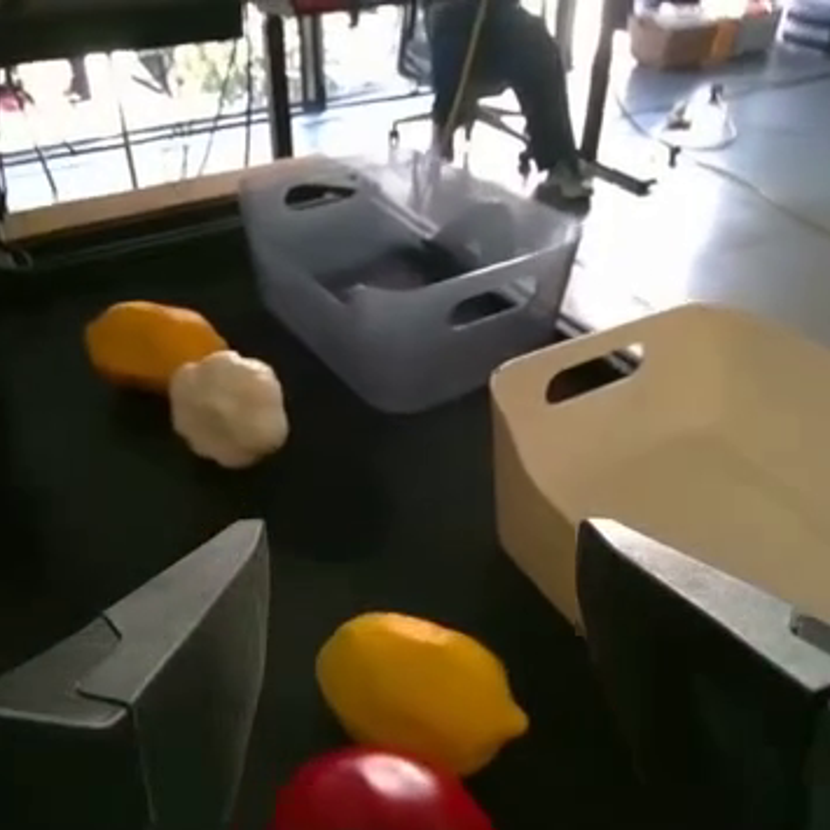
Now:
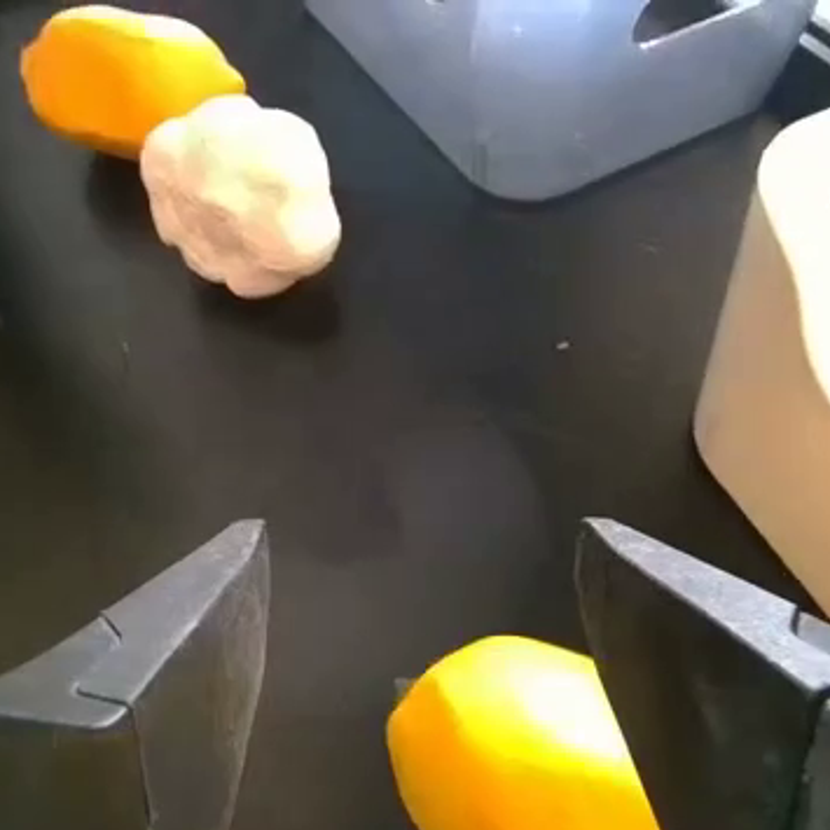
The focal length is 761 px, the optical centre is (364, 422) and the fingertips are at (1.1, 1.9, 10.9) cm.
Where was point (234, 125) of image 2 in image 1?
[226, 365]
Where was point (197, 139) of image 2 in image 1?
[203, 372]
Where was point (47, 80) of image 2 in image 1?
[102, 344]
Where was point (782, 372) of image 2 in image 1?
[525, 495]
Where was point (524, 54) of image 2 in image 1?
[390, 332]
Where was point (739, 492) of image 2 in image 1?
[527, 569]
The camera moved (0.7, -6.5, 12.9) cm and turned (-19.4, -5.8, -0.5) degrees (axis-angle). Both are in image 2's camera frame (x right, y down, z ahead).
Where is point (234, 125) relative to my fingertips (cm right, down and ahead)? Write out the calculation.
In image 1: (226, 365)
Lens distortion: small
Corrected for the turn = (226, 365) rotated by (19.4, 5.8, 0.5) degrees = (298, 90)
Parallax in x = 298 - 234 = 64 px
Pixels from centre = 298 - 364 = -66 px
Depth = (focal length * move right - pixels from centre * move ahead) / parallax = (761 * 0.7 - (-66) * 12.9) / 64 = (532.7 - (-851.4)) / 64 = 1384.1 / 64 = 21.6 cm
Right of the camera = (x - centre x) * depth / focal length = (234 - 364) * 21.6 / 761 = -3.7 cm
Down from the camera = (y - centre y) * depth / focal length = (125 - 422) * 21.6 / 761 = -8.4 cm
Offset = (right, down, depth) - fingertips = (-3.7, -8.4, 21.6) - (1.1, 1.9, 10.9) = (-4.8, -10.3, 10.7) cm
Between the fingers? no
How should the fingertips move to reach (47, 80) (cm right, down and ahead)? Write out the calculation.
In image 1: (102, 344)
Lens distortion: small
Corrected for the turn = (102, 344) rotated by (19.4, 5.8, 0.5) degrees = (167, 68)
Parallax in x = 167 - 47 = 120 px
Pixels from centre = 167 - 364 = -197 px
Depth = (focal length * move right - pixels from centre * move ahead) / parallax = (761 * 0.7 - (-197) * 12.9) / 120 = (532.7 - (-2541.3)) / 120 = 3074 / 120 = 25.6 cm
Right of the camera: about -10.8 cm
Down from the camera: about -11.6 cm
Offset = (right, down, depth) - fingertips = (-10.8, -11.6, 25.6) - (1.1, 1.9, 10.9) = (-11.9, -13.5, 14.7) cm
Between the fingers? no
